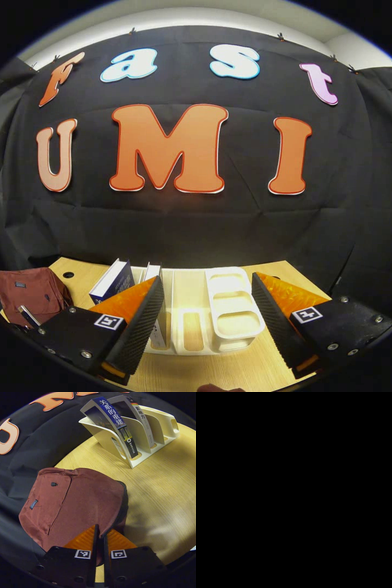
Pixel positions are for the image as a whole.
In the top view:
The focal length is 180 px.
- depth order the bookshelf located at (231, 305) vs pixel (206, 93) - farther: pixel (206, 93)
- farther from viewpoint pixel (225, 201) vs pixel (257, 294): pixel (225, 201)
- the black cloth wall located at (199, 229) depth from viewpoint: 58.0 centimetres
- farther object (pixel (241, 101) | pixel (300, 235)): pixel (300, 235)
